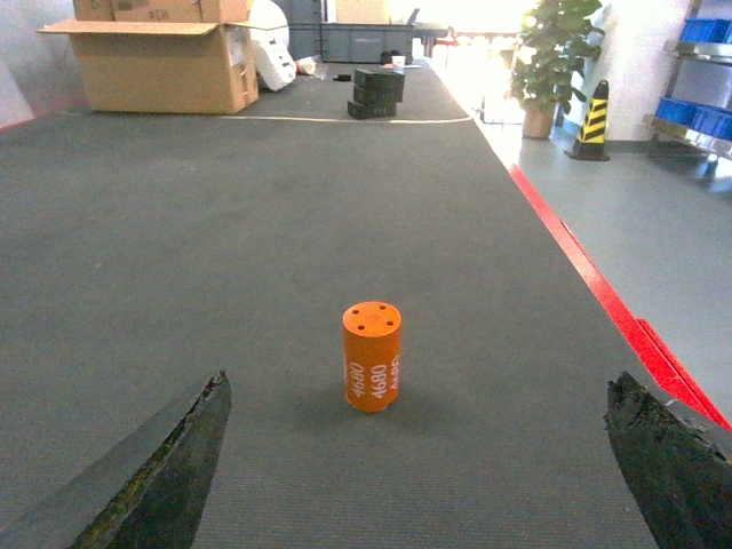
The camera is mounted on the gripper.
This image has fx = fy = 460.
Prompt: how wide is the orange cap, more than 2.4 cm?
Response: Yep.

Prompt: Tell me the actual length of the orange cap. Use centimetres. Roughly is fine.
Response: Roughly 9 cm.

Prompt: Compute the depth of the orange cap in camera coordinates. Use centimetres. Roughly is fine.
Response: Roughly 34 cm.

